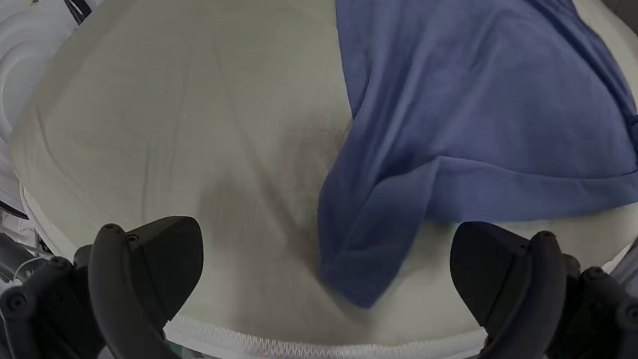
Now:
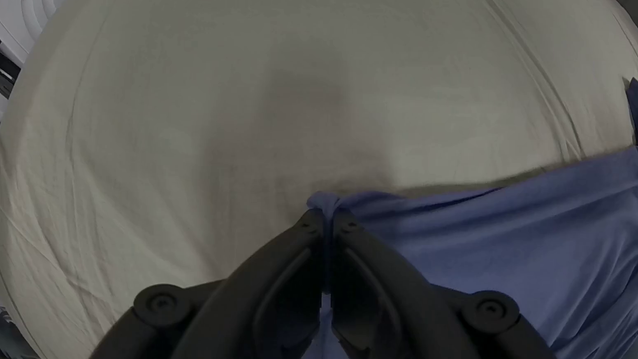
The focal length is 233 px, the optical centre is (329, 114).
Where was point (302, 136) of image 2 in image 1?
out of view
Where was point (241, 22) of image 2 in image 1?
out of view
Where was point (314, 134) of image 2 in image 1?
out of view
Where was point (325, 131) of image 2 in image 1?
out of view
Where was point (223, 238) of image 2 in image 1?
out of view
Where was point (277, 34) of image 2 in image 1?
out of view
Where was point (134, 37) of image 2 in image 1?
out of view
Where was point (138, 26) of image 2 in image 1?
out of view
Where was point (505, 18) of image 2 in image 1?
out of view
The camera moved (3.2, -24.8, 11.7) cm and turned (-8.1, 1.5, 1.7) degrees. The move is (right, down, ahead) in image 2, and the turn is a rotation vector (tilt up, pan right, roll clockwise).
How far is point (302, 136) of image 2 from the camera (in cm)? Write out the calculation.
Same point in image 1: out of view, so can't triangulate
Depth ≈ 13.8 cm
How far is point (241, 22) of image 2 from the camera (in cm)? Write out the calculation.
Same point in image 1: out of view, so can't triangulate
Depth ≈ 18.1 cm
